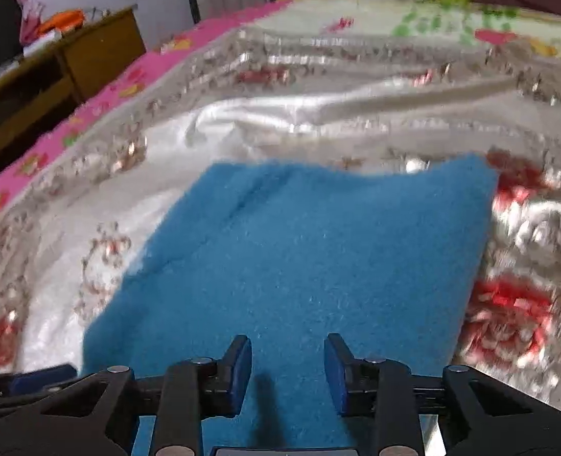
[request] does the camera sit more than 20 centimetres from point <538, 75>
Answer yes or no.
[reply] yes
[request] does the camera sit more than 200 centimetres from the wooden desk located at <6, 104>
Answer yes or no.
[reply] no
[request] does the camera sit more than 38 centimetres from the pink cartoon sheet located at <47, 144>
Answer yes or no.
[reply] yes
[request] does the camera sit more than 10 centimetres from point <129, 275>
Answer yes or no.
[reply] yes
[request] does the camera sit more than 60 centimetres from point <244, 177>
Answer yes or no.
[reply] no
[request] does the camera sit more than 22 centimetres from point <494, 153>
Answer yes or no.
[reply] yes
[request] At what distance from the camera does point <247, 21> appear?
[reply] about 93.8 centimetres
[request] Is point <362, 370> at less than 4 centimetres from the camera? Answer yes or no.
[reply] no
